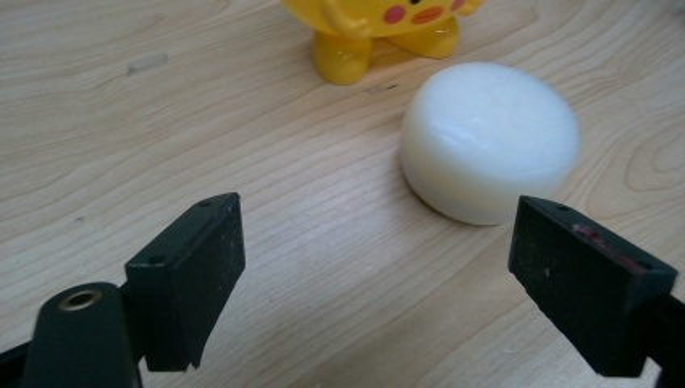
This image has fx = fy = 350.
- Is the breadth of the round white puck-shaped block located at (x=488, y=136) smaller than 10 cm?
- Yes.
- camera to the yellow cartoon-faced bowl located at (x=380, y=33) distance pls
- Approx. 16.1 cm.
- Give an estimate of the distance between the round white puck-shaped block located at (x=488, y=136) and the yellow cartoon-faced bowl located at (x=380, y=33).
- Approx. 7.4 cm.
